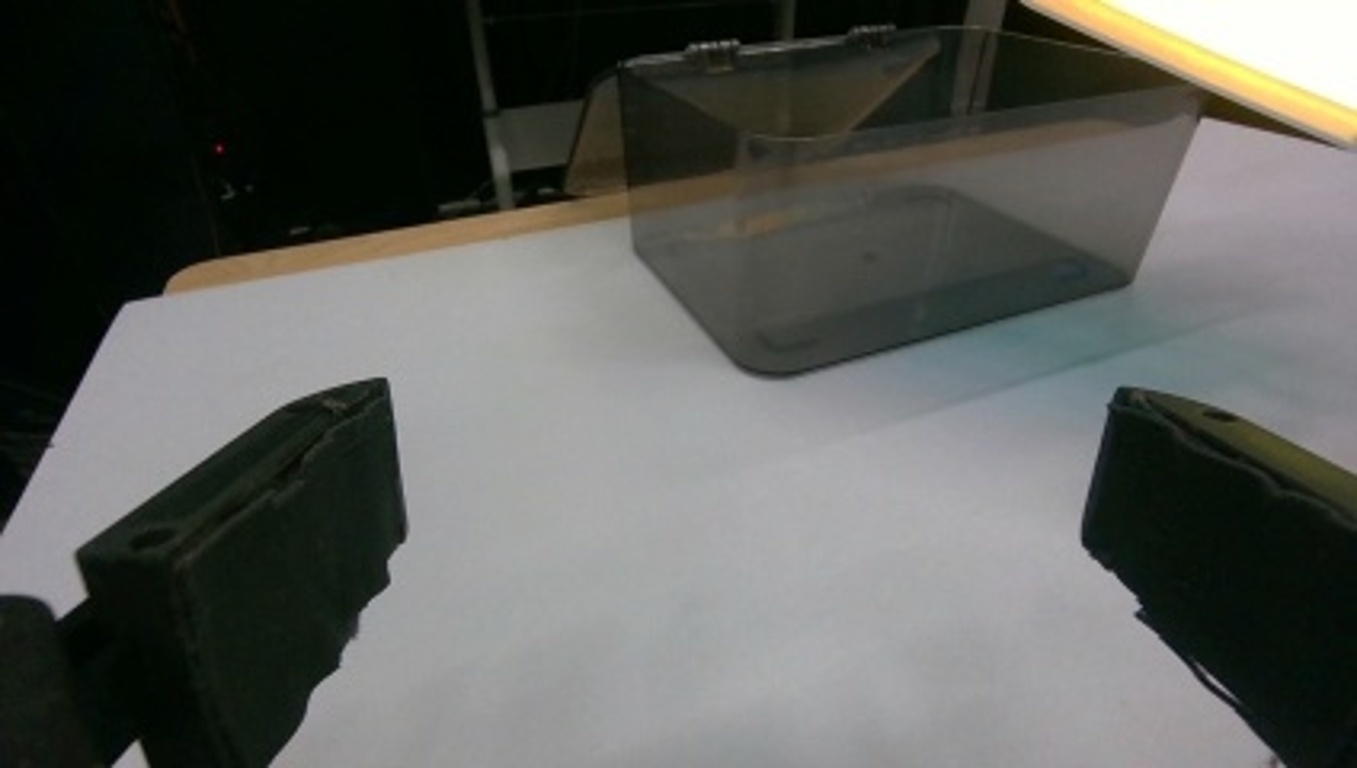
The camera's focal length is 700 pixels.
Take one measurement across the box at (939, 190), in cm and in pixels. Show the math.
Actual span ≈ 25.1 cm
Opposite edges: (633, 218), (1175, 170)
Span in pixels = √((1175 − 633)² + (218 − 170)²) = 544 px
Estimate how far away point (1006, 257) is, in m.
0.297
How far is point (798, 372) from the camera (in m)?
0.289
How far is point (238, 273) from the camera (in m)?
0.427
